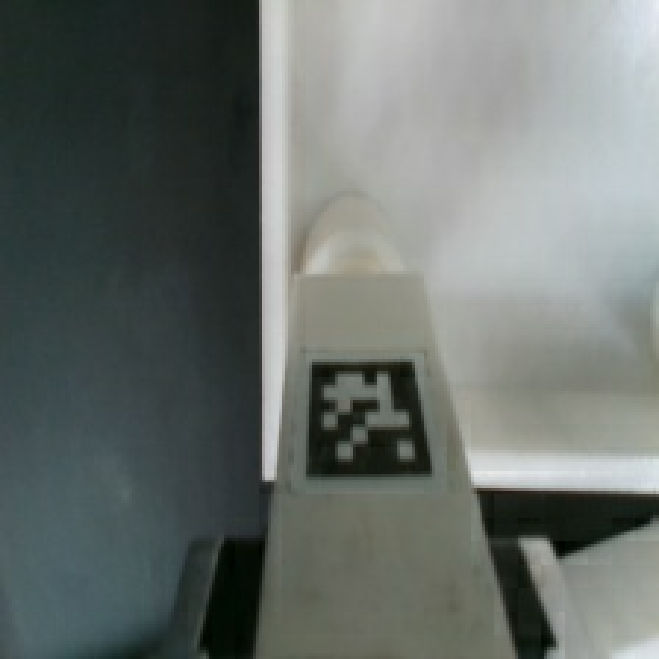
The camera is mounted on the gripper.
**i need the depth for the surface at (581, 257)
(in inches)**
Its depth is about 5.8 inches.

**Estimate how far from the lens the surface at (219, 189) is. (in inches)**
The depth is 5.8 inches.

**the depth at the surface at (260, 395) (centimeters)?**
About 16.0 centimeters.

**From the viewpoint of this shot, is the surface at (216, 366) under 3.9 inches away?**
no

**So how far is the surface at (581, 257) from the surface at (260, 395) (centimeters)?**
It's about 10.7 centimeters.

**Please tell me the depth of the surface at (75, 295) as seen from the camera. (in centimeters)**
Somewhere near 15.3 centimeters.

